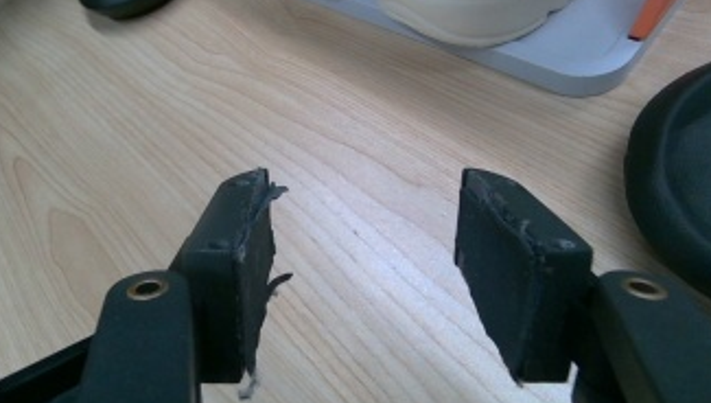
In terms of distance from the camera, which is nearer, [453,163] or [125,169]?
[453,163]

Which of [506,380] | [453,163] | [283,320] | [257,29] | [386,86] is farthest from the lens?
[257,29]

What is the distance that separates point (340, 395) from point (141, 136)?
0.587 feet

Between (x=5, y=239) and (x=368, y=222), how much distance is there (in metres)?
0.196

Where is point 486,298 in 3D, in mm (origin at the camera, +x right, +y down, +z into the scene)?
(25, 19, 94)

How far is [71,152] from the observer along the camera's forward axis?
10.43 inches

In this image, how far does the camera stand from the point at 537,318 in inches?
3.05

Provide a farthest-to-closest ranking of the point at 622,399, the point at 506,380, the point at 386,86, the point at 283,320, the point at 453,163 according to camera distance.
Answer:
1. the point at 386,86
2. the point at 453,163
3. the point at 283,320
4. the point at 506,380
5. the point at 622,399

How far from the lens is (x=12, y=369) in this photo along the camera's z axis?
0.659 feet

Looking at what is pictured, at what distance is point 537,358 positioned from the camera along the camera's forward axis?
8.0 centimetres

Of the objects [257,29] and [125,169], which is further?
[257,29]

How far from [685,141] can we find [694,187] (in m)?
0.018

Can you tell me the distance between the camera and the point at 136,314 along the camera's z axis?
0.210ft

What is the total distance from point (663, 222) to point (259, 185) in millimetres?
131

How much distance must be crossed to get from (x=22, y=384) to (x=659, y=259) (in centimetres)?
18.5

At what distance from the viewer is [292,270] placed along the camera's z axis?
19.8 cm

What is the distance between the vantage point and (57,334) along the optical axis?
0.205 m

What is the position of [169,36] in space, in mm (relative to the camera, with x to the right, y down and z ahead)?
(-123, -109, 303)

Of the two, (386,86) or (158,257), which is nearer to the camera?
(158,257)

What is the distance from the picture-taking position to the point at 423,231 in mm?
195

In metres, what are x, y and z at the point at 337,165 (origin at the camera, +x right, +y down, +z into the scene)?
(-0.008, -0.017, 0.220)

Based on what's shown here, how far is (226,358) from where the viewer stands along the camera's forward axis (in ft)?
0.252

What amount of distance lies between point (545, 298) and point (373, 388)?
0.108 metres
